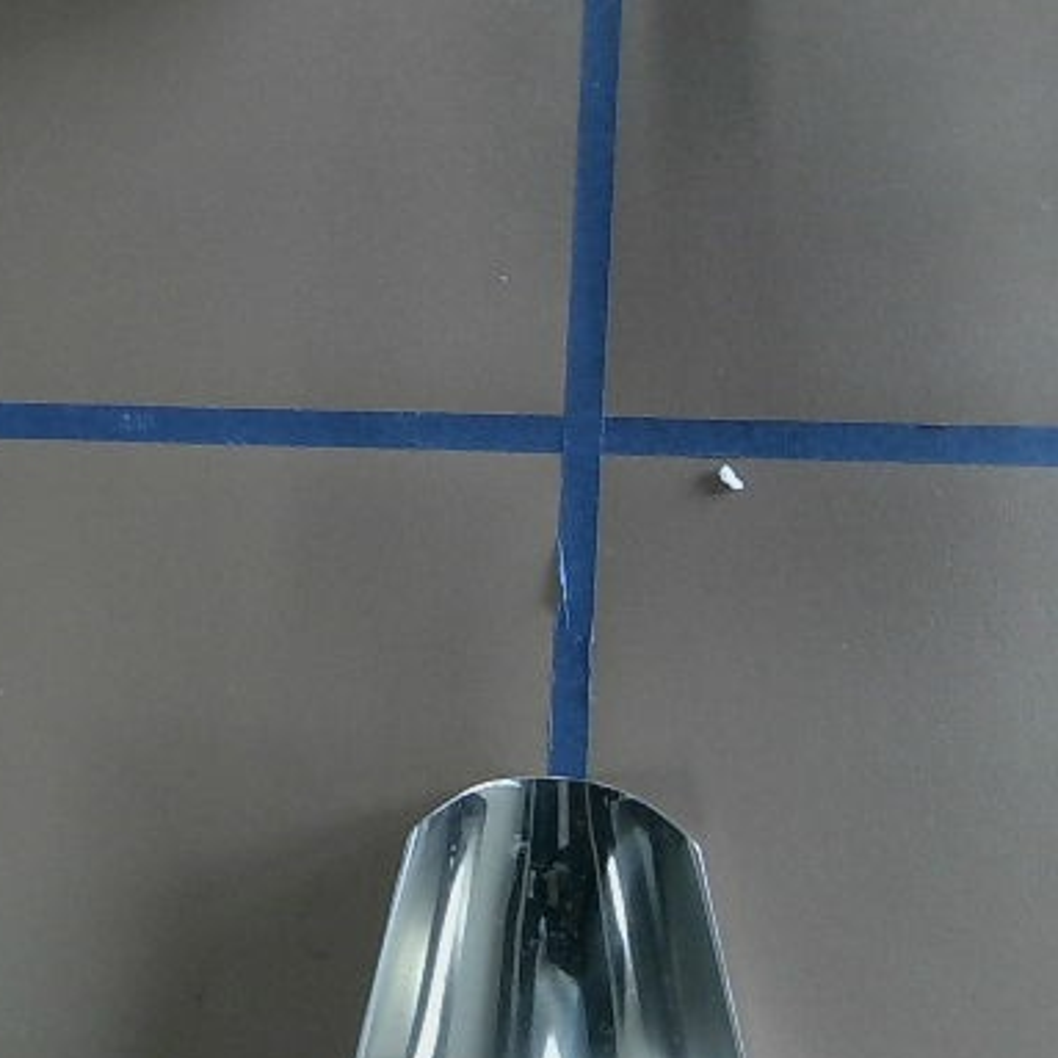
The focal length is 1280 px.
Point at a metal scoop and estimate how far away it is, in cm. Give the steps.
Pixel: (553, 1053)
Opposite edges: (363, 1024), (736, 1024)
Apparent span = 736 - 363 = 373 px
Real span ≈ 8.8 cm
Distance from the camera = focal length · real span / apparent span = 1280 · 8.8 / 373 = 30.2 cm
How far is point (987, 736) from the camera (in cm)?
32.0
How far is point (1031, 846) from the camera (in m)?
0.32
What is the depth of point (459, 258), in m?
0.34
